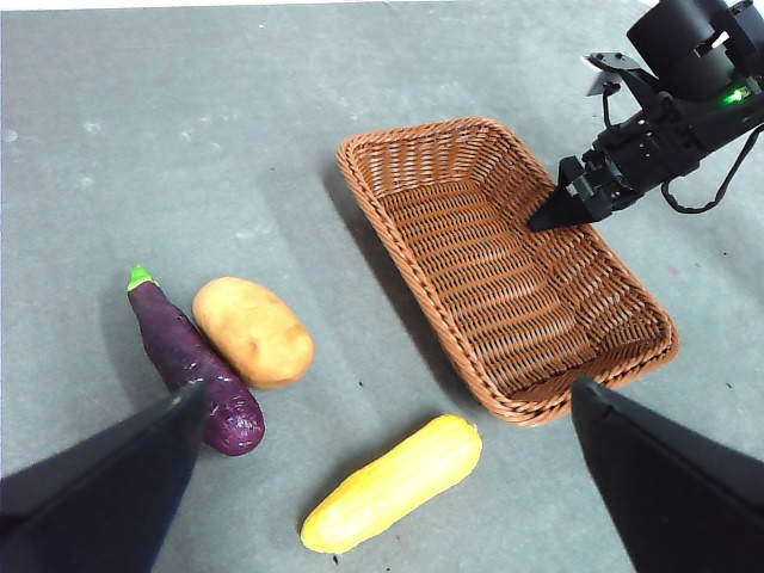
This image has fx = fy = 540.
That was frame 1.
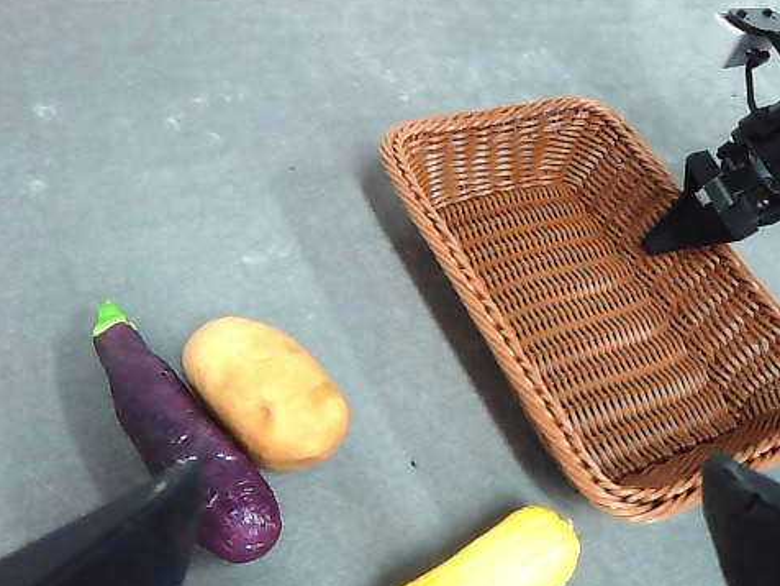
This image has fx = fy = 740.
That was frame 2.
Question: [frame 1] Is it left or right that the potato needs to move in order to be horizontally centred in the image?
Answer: Right.

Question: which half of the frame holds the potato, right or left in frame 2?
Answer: Left.

